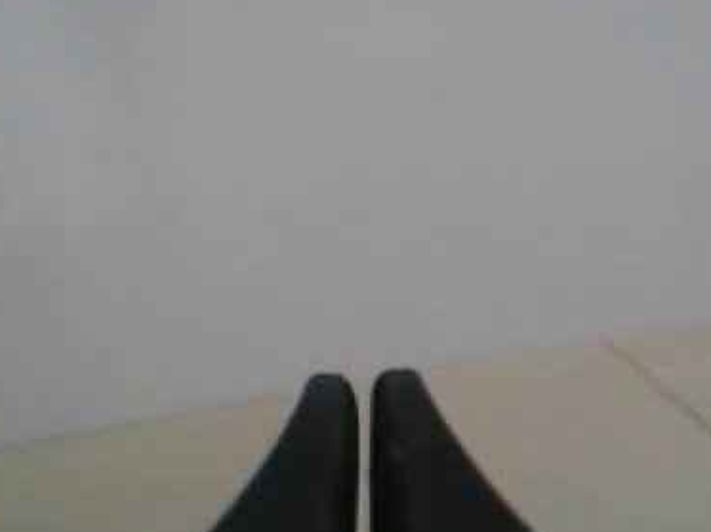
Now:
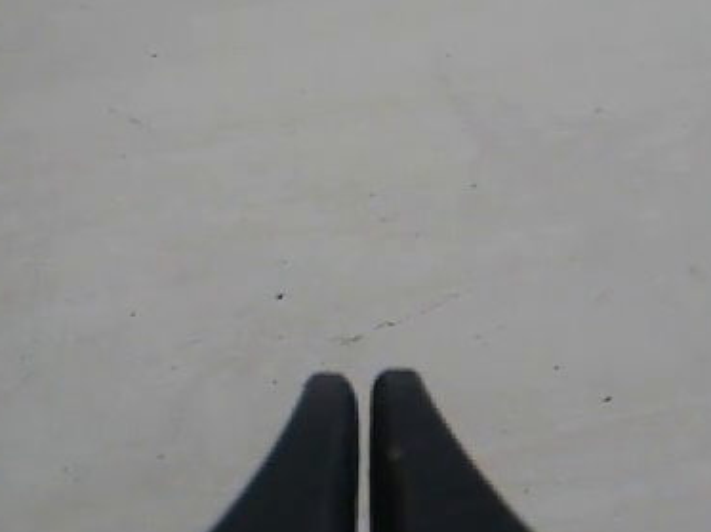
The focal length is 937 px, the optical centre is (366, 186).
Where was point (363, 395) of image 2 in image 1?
on the gripper
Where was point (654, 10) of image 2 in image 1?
[576, 511]
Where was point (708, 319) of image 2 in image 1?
out of view
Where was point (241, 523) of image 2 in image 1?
on the gripper
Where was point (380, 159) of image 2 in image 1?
out of view
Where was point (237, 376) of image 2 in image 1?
out of view
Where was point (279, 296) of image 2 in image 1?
out of view
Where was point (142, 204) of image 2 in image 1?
out of view
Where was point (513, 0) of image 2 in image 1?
hidden
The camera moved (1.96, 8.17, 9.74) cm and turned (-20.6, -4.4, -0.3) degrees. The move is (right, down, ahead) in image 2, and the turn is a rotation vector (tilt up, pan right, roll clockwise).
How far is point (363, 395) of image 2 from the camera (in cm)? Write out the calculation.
Same point in image 1: it moves with the camera, so can't triangulate
Depth by eye ≈ 10.7 cm
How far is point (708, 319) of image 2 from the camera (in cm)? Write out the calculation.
Same point in image 1: out of view, so can't triangulate
Depth by eye ≈ 33.4 cm
